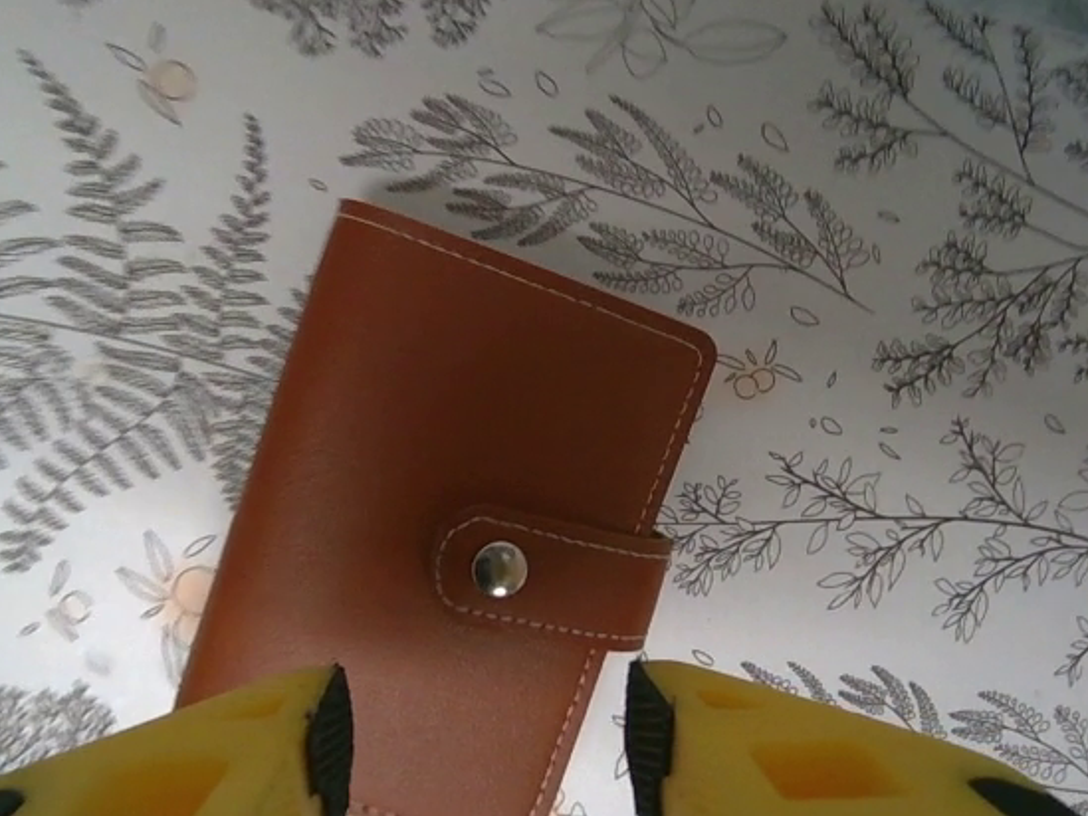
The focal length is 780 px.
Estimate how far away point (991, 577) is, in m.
0.166
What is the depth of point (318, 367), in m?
0.136
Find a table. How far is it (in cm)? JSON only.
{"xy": [22, 525], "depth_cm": 15.1}
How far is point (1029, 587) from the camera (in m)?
0.167
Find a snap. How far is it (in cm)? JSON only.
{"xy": [496, 567], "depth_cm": 13.4}
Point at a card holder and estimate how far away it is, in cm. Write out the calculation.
Position in the image: (438, 504)
Edges: (360, 814), (542, 269)
Size in pixels = √((542 - 360)² + (814 - 269)²) = 575 px
Actual size ≈ 10.6 cm
Distance = focal length · actual size / size in pixels = 780 · 10.6 / 575 = 14.4 cm
